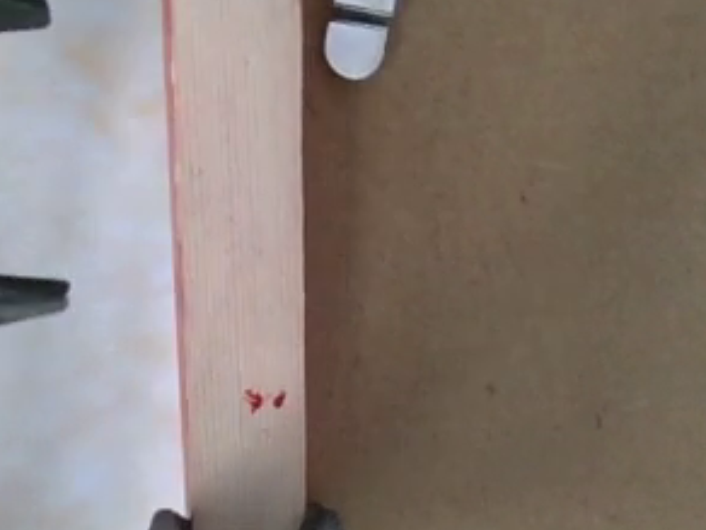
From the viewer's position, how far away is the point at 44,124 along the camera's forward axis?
1.387ft

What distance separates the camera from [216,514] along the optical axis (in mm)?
126

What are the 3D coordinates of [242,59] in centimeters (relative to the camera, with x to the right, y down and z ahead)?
(-1.3, -2.3, 12.3)

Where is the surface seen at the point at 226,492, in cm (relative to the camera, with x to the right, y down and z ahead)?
(-1.6, 2.8, 12.6)

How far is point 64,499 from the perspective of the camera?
18.26 inches

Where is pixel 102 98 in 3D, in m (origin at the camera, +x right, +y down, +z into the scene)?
(-0.098, -0.064, 0.408)

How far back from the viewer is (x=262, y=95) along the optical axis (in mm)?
123

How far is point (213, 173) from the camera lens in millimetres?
123

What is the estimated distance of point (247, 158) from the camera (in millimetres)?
124

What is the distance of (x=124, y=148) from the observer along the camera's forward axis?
40.8 cm

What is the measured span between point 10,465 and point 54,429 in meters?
0.04

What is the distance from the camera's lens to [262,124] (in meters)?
0.12

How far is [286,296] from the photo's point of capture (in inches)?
4.94
